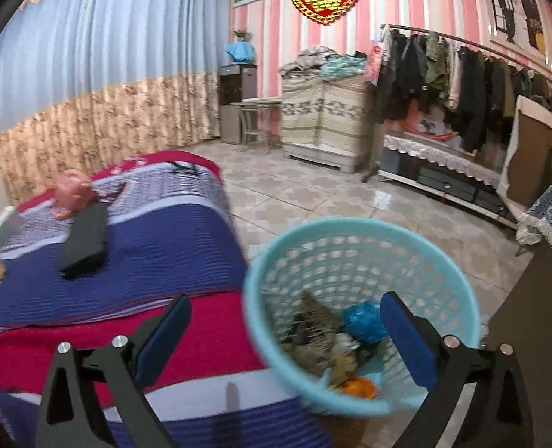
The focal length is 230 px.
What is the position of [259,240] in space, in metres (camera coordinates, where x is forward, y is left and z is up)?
(1.111, 0.080, -0.079)

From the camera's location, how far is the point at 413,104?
5.069 ft

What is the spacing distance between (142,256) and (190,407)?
0.180m

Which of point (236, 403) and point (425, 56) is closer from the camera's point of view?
point (236, 403)

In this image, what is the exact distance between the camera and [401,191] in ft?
5.340

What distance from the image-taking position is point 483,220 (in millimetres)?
1281

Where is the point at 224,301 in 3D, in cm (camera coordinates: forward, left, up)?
(19.8, 4.7, -7.0)

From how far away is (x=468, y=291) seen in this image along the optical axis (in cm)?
18.2

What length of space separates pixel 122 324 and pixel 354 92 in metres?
1.905

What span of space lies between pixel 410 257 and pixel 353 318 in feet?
0.446

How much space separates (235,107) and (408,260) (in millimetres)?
2772

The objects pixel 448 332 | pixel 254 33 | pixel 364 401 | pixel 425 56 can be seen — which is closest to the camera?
pixel 364 401

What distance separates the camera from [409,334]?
0.239ft

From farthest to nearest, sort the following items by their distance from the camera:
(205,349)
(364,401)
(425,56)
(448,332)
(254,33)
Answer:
1. (254,33)
2. (425,56)
3. (448,332)
4. (205,349)
5. (364,401)

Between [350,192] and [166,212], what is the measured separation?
4.814 feet

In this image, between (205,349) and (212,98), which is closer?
(205,349)

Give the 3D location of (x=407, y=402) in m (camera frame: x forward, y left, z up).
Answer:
(0.108, -0.094, -0.130)

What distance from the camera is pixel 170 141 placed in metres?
2.509

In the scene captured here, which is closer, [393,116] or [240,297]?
[240,297]

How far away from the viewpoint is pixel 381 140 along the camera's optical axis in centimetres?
181.7

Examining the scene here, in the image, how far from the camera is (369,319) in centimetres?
31.5

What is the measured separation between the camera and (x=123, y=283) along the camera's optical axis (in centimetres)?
20.0

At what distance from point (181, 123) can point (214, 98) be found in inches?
22.34
